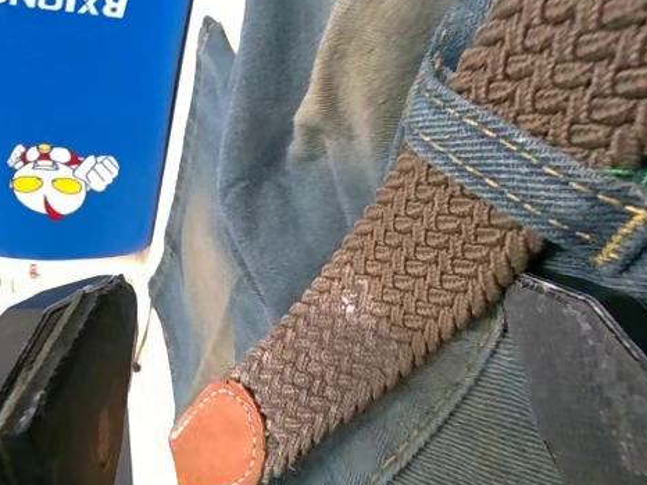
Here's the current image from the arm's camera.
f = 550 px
1. Determine whether the point at (x=385, y=31) is positioned farther from the camera than the point at (x=282, y=199). Write 1 for yes and 0 for no.
0
2. Determine whether the braided belt seen at (x=426, y=273) is positioned farther from the camera than the point at (x=568, y=66). Write 1 for yes and 0 for no.
1
3. i need the depth for the point at (x=536, y=264)
Reply in plain English.
The camera is separated from the point at (x=536, y=264) by 9.6 cm.
